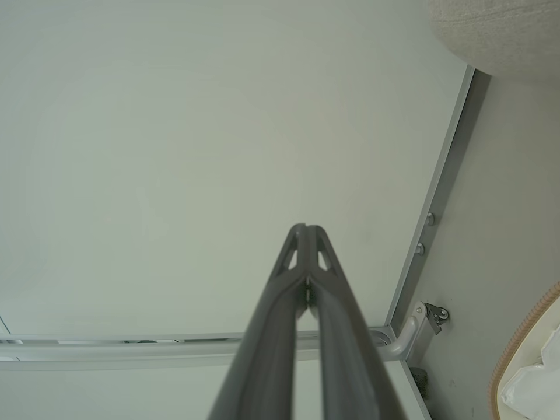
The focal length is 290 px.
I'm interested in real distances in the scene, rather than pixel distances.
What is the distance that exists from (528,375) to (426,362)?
1.621 ft

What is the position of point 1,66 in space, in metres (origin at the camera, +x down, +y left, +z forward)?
(-0.258, 0.502, 0.514)

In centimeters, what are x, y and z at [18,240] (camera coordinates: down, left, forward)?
(7.2, 61.2, 68.2)

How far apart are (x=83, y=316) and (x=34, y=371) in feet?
0.540

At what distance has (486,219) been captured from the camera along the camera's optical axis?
59.4cm

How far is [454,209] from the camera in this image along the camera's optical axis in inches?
27.41

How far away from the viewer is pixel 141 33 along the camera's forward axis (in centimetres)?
50.9

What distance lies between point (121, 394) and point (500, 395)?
79.1cm

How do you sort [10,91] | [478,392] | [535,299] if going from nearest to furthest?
[535,299], [10,91], [478,392]

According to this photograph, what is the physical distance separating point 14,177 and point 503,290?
1038 mm

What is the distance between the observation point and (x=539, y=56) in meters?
0.194

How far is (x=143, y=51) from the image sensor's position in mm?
522

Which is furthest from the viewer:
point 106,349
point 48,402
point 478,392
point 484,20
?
point 106,349

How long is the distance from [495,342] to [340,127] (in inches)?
21.85

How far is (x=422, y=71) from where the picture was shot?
553 mm

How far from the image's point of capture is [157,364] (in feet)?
2.520

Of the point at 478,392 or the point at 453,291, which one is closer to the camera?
the point at 478,392

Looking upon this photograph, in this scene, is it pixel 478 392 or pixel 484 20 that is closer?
pixel 484 20

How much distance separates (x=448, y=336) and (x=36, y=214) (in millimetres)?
1032

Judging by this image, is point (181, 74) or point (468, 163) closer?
point (181, 74)

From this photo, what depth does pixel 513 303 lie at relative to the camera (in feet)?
1.696

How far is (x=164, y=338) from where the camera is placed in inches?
34.64

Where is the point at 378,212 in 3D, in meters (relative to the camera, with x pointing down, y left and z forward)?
(0.006, -0.249, 0.709)
